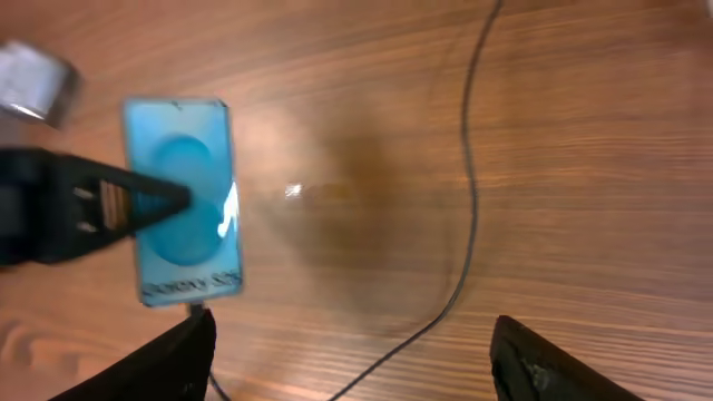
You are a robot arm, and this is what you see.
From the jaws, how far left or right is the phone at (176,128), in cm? 12.6 centimeters left
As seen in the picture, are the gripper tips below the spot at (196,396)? no
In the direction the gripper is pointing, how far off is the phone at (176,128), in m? ~0.180 meters
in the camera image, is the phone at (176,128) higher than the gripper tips yes
